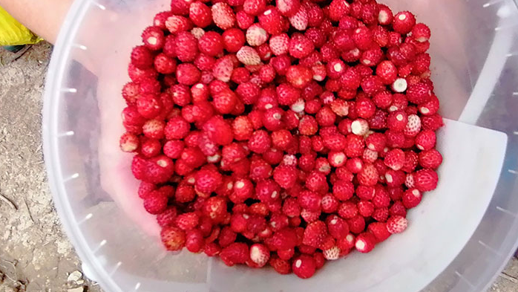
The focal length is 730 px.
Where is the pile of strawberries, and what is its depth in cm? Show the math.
Location: (280, 117)
Opposite edges: (123, 117), (438, 114)
Apparent span = sqrt((438 - 123)^2 + (117 - 114)^2) = 315 px
Real span: about 15.5 cm
Depth = focal length * real span / apparent span = 730 * 15.5 / 315 = 35.9 cm
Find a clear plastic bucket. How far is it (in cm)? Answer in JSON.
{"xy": [467, 138], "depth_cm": 34.0}
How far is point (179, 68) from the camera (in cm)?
35.6
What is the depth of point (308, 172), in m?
0.366
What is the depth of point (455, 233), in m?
0.324
